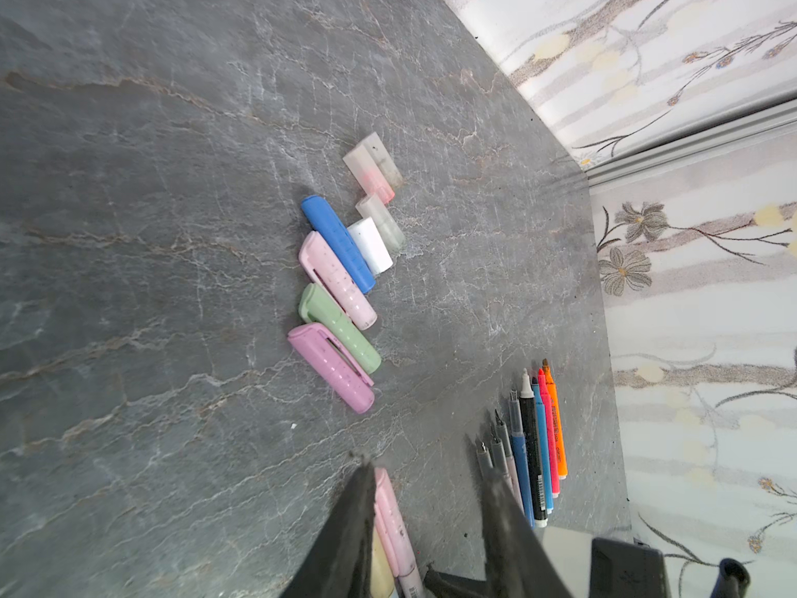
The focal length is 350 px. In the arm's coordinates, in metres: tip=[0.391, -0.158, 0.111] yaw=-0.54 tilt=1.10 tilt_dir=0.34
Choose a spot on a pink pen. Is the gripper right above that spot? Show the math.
Pink pen: pixel (317, 256)
Spot straight below the gripper: (259, 450)
Gap right in the picture: about 0.013 m
Gap up in the picture: about 0.085 m
Picture right, in the arm's axes = (cos(yaw), sin(yaw)) = (cos(-0.54), sin(-0.54)) = (0.858, -0.514)
Picture up, in the arm's axes = (-sin(yaw), cos(yaw)) = (0.514, 0.858)
Move = gap right * picture right + gap up * picture up = 0.013 * (0.858, -0.514) + 0.085 * (0.514, 0.858) = (0.055, 0.066) m
Target = tip + move = (0.391, -0.158) + (0.055, 0.066) = (0.446, -0.092) m
Length of the move = sqrt(0.055^2 + 0.066^2) = 0.086 m
Lined up (within 0.02 m)? 0.086 >= 0.02, so no
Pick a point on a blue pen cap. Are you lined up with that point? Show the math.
Blue pen cap: pixel (317, 209)
Spot straight below the gripper: (259, 450)
Gap right in the picture: about 0.010 m
Gap up in the picture: about 0.108 m
Picture right, in the arm's axes = (cos(yaw), sin(yaw)) = (cos(-0.54), sin(-0.54)) = (0.858, -0.514)
Picture up, in the arm's axes = (-sin(yaw), cos(yaw)) = (0.514, 0.858)
Move = gap right * picture right + gap up * picture up = 0.010 * (0.858, -0.514) + 0.108 * (0.514, 0.858) = (0.064, 0.088) m
Target = tip + move = (0.391, -0.158) + (0.064, 0.088) = (0.455, -0.070) m
Length of the move = sqrt(0.064^2 + 0.088^2) = 0.109 m
Lined up (within 0.02 m)? 0.109 >= 0.02, so no
